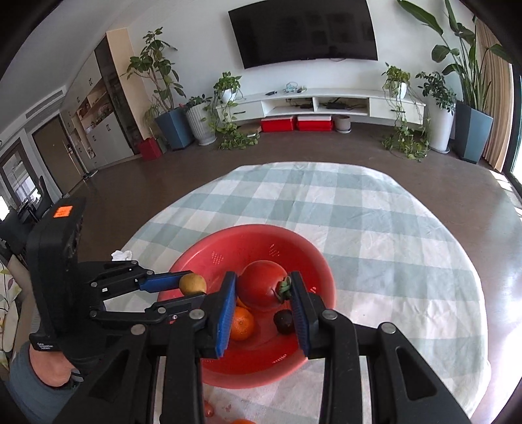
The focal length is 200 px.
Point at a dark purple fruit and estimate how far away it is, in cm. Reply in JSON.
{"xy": [283, 320], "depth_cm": 19.9}
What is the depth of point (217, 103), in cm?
186.0
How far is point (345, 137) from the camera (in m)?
1.611
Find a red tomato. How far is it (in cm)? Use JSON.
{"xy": [256, 286], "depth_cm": 10.7}
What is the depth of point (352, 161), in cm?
130.6
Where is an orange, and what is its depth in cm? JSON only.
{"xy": [243, 324], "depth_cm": 19.6}
